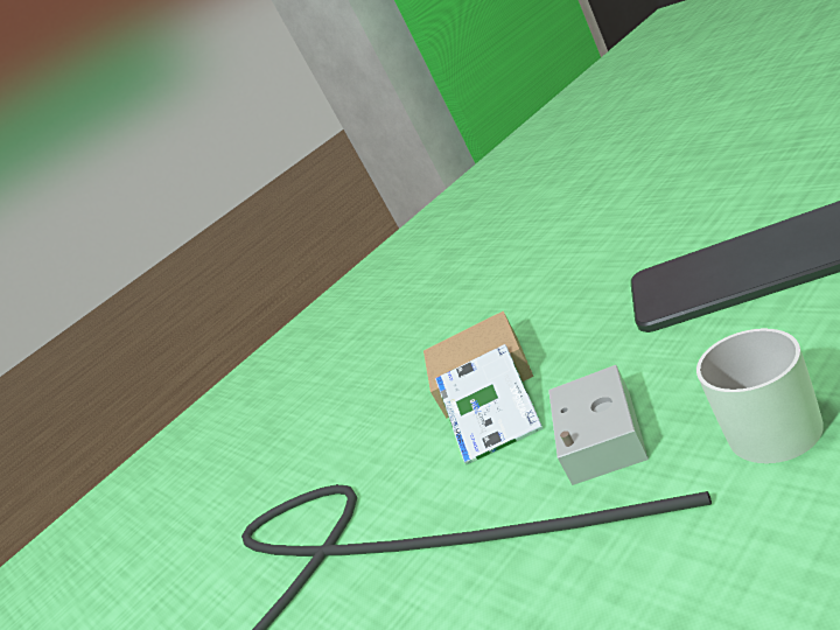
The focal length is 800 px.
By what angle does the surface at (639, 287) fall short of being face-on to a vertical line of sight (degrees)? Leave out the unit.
1
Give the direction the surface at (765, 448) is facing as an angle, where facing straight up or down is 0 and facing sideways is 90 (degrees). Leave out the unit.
87
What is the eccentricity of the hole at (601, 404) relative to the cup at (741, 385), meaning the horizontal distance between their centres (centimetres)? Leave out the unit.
9
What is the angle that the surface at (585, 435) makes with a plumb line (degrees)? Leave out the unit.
90
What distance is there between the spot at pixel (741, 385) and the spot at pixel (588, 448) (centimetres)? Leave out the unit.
9
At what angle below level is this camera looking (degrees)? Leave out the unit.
23
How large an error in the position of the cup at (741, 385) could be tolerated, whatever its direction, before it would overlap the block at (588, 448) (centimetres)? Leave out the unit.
4
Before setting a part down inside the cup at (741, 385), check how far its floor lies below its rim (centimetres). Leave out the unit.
4
